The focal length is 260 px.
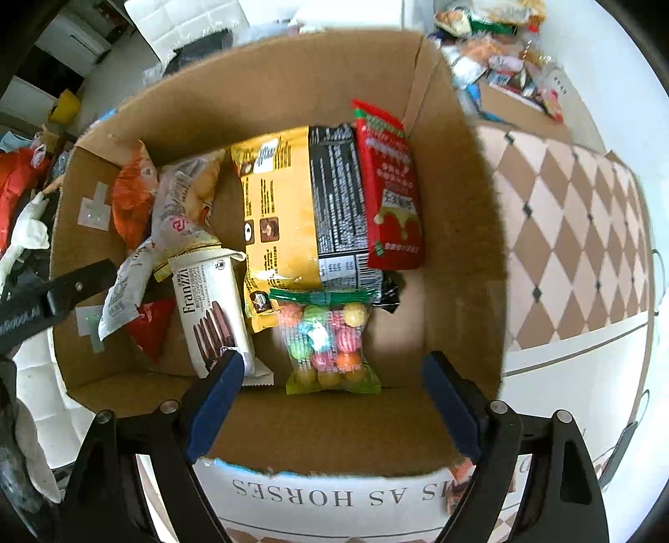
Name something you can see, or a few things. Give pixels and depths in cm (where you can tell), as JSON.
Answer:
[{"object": "checked tablecloth", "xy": [577, 234]}, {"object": "red pack", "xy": [391, 196], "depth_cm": 16.6}]

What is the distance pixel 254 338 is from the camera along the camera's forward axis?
20.7 centimetres

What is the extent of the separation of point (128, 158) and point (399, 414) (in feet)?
1.122

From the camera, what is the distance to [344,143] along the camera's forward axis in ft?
0.557

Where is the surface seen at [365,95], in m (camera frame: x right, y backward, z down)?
(0.026, -0.162, -0.148)

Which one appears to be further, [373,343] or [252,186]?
[373,343]

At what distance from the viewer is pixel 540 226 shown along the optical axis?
191 millimetres

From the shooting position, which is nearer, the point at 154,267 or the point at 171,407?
the point at 171,407

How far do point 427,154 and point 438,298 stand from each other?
10.2 cm

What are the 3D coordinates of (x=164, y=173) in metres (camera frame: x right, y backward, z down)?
(-0.150, -0.181, -0.098)

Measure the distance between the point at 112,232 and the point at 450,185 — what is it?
12.75 inches

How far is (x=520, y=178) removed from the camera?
0.634 ft

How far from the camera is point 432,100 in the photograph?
0.123 metres

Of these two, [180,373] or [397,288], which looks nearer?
[397,288]

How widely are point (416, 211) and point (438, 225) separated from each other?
28mm

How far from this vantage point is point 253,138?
0.635 feet

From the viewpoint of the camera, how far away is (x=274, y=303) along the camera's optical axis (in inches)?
7.04

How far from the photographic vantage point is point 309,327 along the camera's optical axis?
16.9 centimetres
